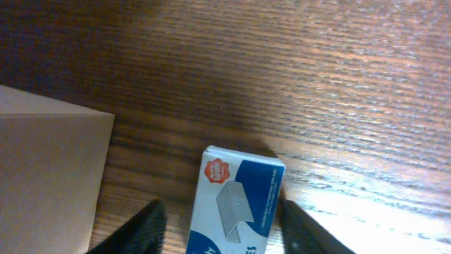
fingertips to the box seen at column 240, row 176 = 2.1 cm.
